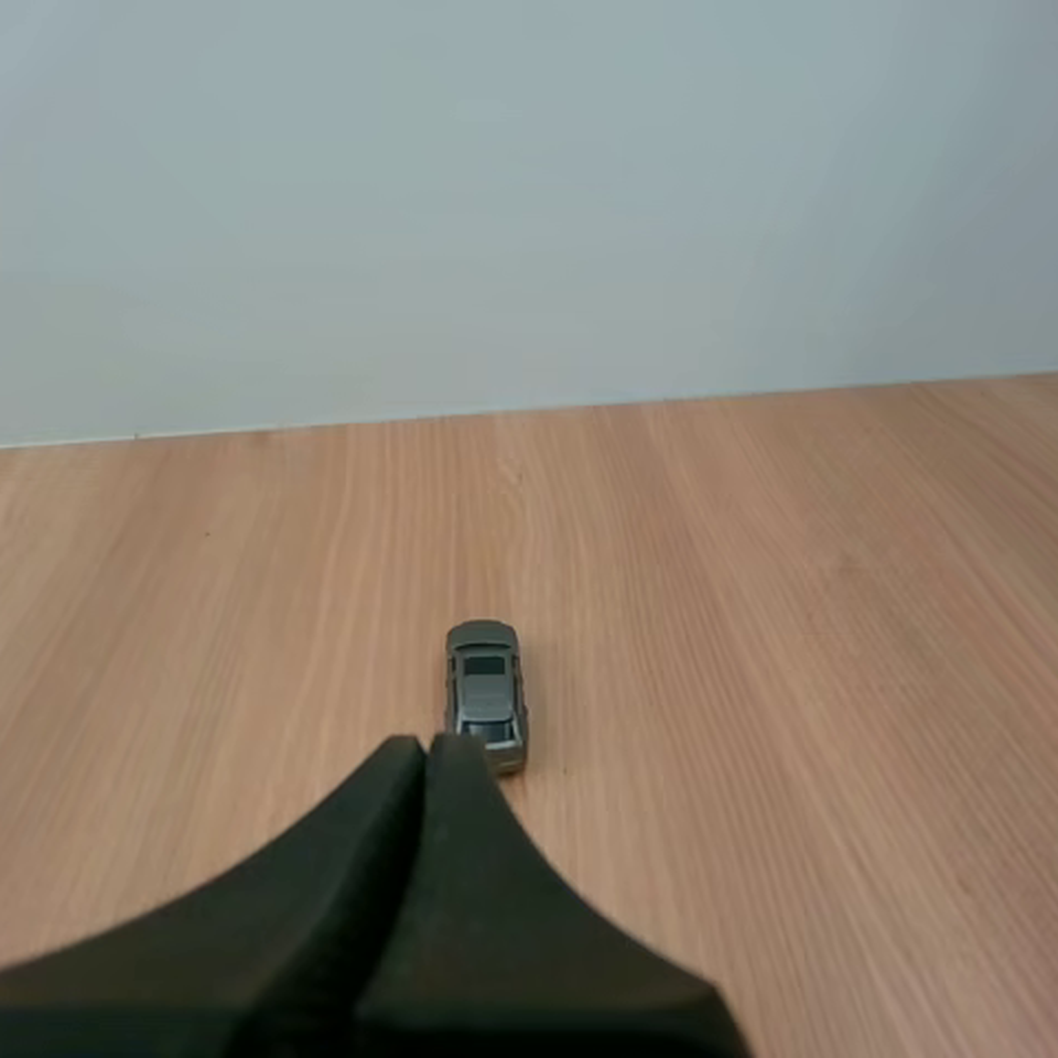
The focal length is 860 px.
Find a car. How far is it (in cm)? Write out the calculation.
Pixel: (486, 706)
Edge pixels: (448, 696), (523, 696)
Apparent span = 523 - 448 = 75 px
Actual span ~ 2.4 cm
Distance = focal length * actual span / apparent span = 860 * 2.4 / 75 = 27.5 cm
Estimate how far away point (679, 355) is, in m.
0.478
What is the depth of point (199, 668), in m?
0.322
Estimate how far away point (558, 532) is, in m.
0.388
